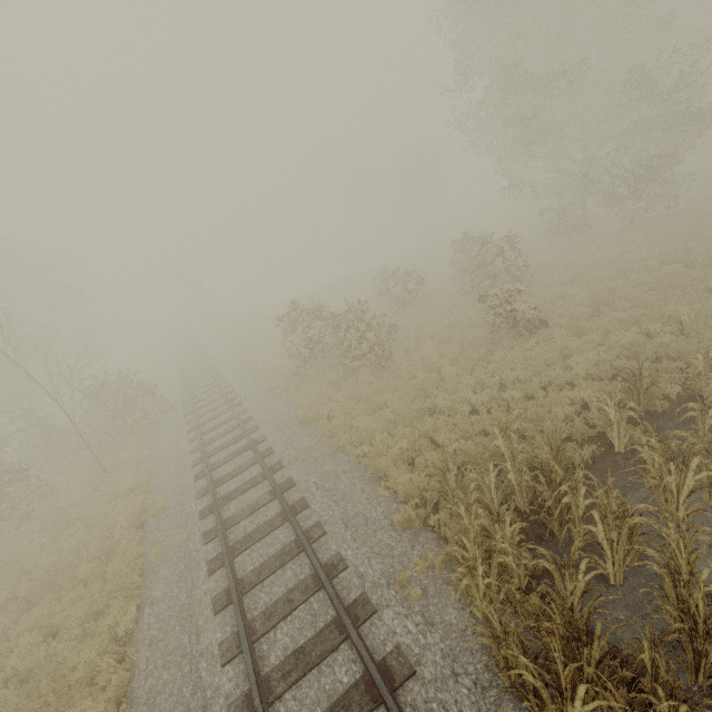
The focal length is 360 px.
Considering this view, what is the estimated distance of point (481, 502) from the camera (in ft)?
24.2

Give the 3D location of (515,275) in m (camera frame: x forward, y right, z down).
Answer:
(16.73, 7.50, -3.79)

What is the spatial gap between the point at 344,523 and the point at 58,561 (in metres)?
9.07

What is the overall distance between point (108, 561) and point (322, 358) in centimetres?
1059

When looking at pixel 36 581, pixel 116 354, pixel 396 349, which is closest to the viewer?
pixel 36 581

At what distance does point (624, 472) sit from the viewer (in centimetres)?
727

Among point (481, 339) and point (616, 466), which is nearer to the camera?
point (616, 466)

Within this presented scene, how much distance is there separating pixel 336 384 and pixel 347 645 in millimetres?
10254

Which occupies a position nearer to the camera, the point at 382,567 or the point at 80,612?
the point at 382,567

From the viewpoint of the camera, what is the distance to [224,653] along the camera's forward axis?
19.5ft

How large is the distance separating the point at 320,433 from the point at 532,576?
23.3 ft

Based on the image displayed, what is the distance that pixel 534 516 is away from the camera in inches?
254

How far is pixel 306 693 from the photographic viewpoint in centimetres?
508

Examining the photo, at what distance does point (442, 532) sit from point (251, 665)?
3868 millimetres

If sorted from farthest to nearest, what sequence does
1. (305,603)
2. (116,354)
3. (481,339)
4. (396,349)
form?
1. (116,354)
2. (396,349)
3. (481,339)
4. (305,603)

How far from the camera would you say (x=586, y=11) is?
730 inches

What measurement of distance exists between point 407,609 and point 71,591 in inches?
331

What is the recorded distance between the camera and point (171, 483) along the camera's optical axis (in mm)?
11938

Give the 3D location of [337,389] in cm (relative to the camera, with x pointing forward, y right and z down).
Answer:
(1403, -72, 134)

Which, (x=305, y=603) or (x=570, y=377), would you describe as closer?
(x=305, y=603)

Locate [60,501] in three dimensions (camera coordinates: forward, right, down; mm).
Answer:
(13984, -11603, 5703)
